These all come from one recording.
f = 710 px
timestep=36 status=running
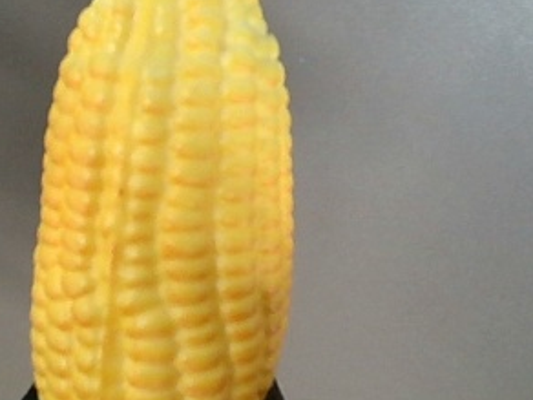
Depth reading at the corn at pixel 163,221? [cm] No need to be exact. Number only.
11
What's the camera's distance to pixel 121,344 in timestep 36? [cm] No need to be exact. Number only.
11
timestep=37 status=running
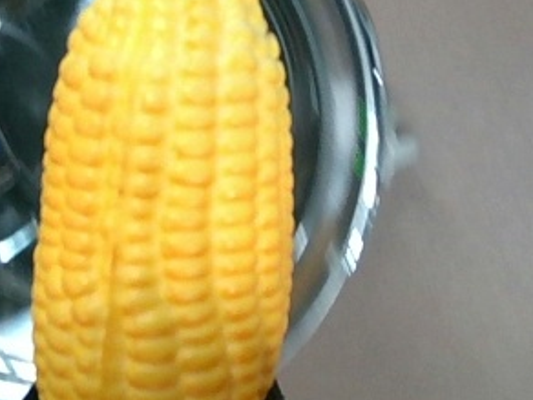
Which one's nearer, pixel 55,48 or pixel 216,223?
pixel 216,223
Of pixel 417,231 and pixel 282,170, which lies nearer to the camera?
pixel 282,170
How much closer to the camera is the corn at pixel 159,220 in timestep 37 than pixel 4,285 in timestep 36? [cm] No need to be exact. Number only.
24
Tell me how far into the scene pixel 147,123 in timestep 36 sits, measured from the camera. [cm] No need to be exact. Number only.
11
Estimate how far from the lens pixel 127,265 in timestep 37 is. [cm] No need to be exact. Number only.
11
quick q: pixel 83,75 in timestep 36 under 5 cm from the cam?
No.
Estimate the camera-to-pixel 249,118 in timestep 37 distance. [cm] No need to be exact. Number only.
11
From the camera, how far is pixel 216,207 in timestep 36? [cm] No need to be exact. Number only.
11
